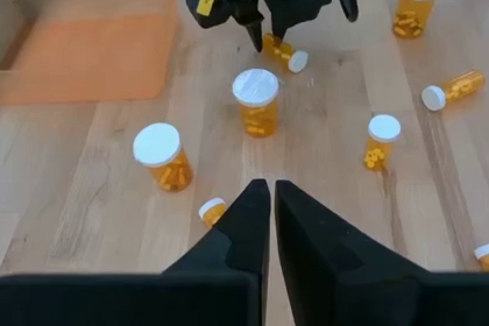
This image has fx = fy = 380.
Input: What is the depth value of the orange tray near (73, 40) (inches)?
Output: 21.7 inches, roughly.
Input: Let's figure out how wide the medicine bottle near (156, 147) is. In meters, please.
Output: The medicine bottle near (156, 147): about 0.036 meters.
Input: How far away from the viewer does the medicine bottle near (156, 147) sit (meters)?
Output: 0.344 meters from the camera.
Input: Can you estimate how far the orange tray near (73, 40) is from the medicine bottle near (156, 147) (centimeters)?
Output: I'd say 30.6 centimeters.
